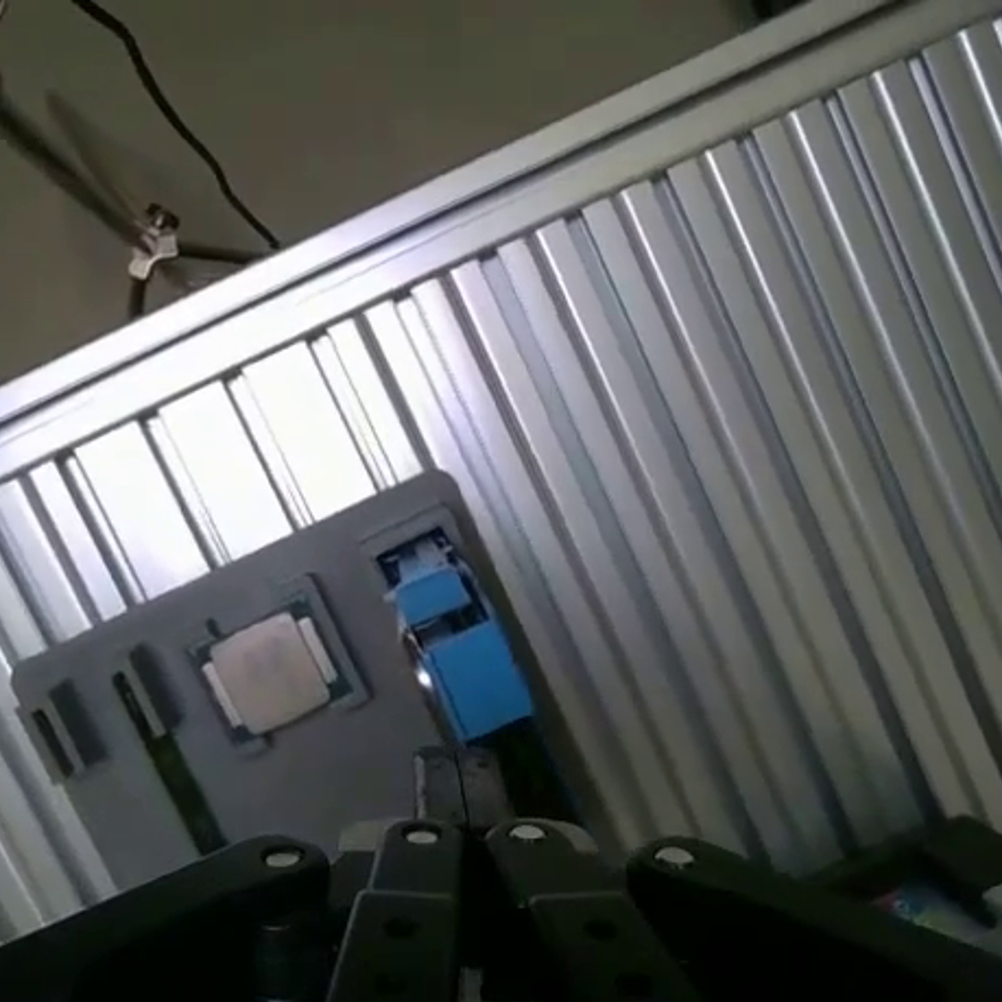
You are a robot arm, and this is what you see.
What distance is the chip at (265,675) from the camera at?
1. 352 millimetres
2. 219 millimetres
1
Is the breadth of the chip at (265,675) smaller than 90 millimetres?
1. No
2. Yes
2
